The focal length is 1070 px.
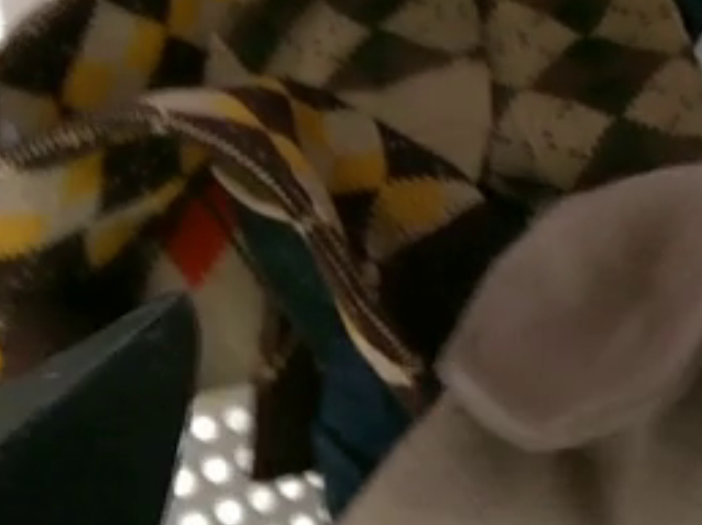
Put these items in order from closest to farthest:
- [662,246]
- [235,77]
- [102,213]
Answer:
[662,246] < [102,213] < [235,77]

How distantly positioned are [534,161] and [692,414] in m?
0.104

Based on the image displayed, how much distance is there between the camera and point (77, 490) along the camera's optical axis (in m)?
0.110

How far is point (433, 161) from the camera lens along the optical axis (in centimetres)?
24.8

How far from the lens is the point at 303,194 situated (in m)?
0.190

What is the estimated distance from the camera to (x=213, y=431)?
290 millimetres

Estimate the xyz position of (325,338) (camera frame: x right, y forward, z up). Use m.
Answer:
(-0.006, 0.286, -0.020)

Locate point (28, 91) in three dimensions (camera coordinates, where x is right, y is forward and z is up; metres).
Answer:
(-0.064, 0.221, 0.035)

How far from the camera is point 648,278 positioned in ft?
0.486

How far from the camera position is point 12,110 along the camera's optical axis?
0.718 feet

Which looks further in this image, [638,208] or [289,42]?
[289,42]

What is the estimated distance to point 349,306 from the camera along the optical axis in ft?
0.645

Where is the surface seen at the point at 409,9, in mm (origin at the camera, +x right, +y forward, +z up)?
(15, 267, 64)

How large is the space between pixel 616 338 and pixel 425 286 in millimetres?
93

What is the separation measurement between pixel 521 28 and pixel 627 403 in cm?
14.0

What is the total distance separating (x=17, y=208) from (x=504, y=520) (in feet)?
0.339

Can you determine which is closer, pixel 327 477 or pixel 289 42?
pixel 289 42

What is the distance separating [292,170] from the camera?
0.198 meters

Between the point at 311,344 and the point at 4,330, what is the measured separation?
83mm

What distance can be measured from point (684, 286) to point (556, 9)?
0.464 ft

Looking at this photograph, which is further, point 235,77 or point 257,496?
point 257,496

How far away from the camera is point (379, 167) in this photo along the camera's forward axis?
24.3 centimetres

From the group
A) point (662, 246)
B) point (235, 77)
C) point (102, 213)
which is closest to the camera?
point (662, 246)
